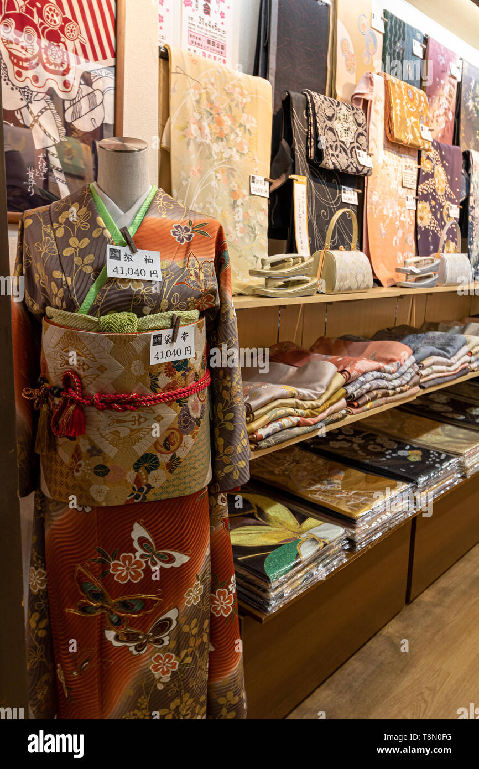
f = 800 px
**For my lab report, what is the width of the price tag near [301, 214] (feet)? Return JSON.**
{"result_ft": 0.1}

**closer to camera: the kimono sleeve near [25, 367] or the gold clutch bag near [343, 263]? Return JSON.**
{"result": "kimono sleeve"}

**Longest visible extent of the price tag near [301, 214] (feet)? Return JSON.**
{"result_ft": 0.7}

